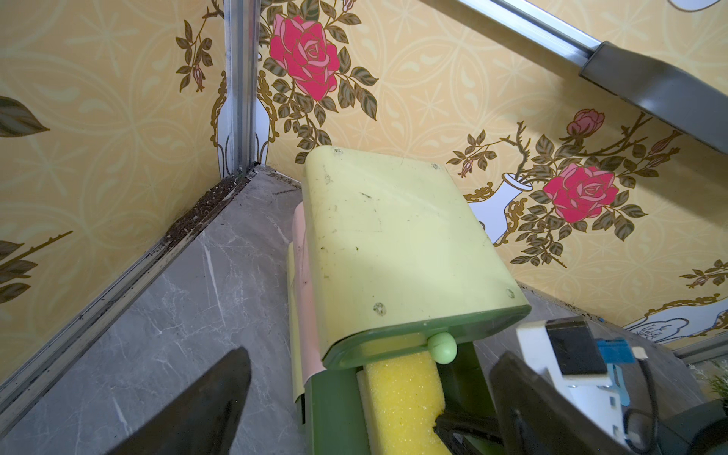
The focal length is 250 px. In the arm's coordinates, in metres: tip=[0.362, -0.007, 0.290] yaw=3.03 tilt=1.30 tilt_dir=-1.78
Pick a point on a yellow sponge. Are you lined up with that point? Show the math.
Yellow sponge: at (401, 394)
Where the gripper would land if it went straight down: below the picture
Offset right in the picture ~ 0.094 m
Offset up in the picture ~ 0.036 m
Picture right, in the arm's axes = (cos(yaw), sin(yaw)) = (cos(3.03), sin(3.03)) = (-0.994, 0.111)
Picture up, in the arm's axes = (-sin(yaw), cos(yaw)) = (-0.111, -0.994)
Move = offset right * picture right + offset up * picture up = 0.094 * (-0.994, 0.111) + 0.036 * (-0.111, -0.994) = (-0.097, -0.025) m
Target = tip + move = (0.362, -0.007) + (-0.097, -0.025) = (0.265, -0.032) m
Distance to move = sqrt((-0.097)**2 + (-0.025)**2) = 0.100 m
Lined up (within 0.02 m)? 0.100 >= 0.02, so no
